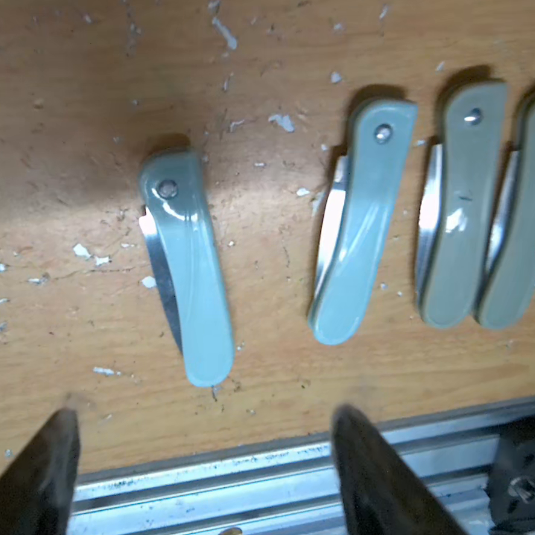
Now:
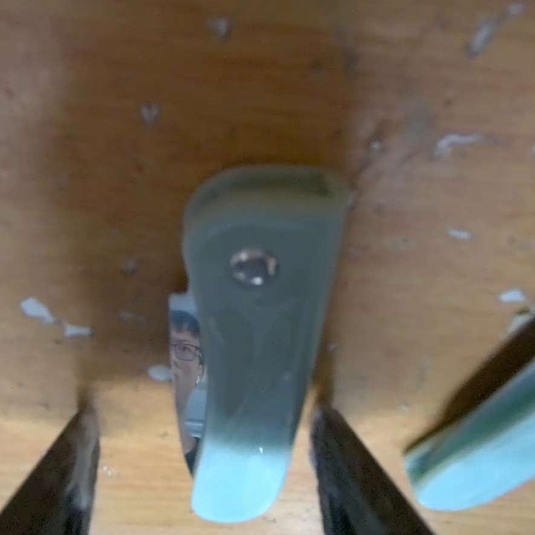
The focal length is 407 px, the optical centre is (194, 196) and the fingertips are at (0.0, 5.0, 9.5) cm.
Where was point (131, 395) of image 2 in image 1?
[136, 304]
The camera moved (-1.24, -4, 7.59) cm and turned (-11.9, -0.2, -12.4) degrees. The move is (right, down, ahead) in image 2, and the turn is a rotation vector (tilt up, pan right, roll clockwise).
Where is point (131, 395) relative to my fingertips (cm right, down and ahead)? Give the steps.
In image 1: (136, 304)
Lens distortion: small
With the camera's turn undone = (136, 304) rotated by (11.9, 0.2, 12.4) degrees = (127, 203)
Shift in y = 203 − 395 = -192 px
Pixels from centre = 203 − 196 = 7 px
Depth = (focal length × move down − pixels from centre × move ahead) ÷ shift = (407 × (-4) − 7 × 7.59) ÷ (-192) = (-1628 − 53.13) ÷ (-192) = -1681.13 ÷ (-192) = 8.8 cm
Right of the camera ≈ -1.4 cm
Down from the camera ≈ 4.0 cm
Offset = (right, down, depth) − fingertips = (-1.4, 4.0, 8.8) − (0.0, 5.0, 9.5) = (-1.4, -1.0, -0.7) cm
Would the fingertips close on that exact spot? maybe
